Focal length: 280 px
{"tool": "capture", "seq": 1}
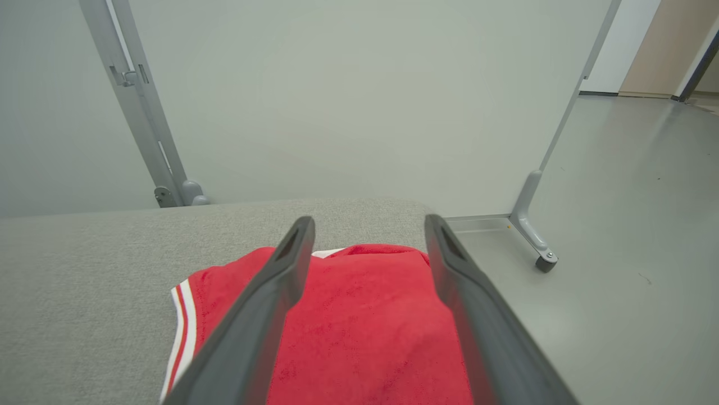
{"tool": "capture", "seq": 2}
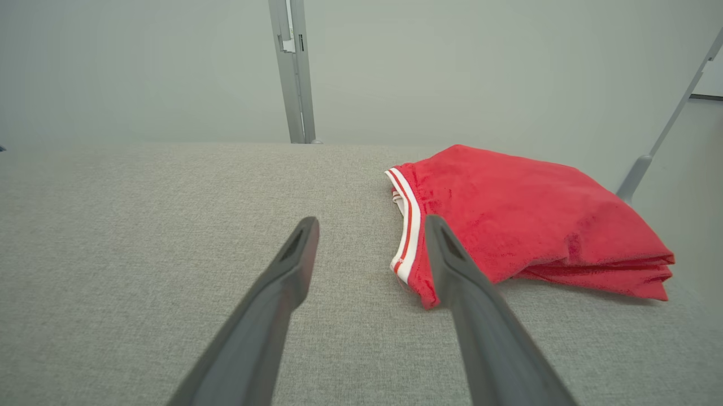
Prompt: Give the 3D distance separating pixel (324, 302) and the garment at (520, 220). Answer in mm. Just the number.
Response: 175

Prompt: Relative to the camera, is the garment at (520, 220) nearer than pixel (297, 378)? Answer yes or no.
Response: no

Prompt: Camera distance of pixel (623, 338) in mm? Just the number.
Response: 201

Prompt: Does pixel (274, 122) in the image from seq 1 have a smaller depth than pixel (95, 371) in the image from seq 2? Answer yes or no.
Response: no

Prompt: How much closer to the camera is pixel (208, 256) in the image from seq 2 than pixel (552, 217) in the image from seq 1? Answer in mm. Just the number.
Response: 816

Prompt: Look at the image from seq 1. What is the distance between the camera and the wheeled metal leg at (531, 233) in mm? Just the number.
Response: 873

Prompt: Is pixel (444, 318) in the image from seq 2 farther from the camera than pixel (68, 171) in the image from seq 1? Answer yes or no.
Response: no

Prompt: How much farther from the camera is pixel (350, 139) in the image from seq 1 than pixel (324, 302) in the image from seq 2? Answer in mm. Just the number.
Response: 415

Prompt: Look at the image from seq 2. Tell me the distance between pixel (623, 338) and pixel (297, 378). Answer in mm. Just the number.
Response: 245

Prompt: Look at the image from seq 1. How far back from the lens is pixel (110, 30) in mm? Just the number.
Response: 446

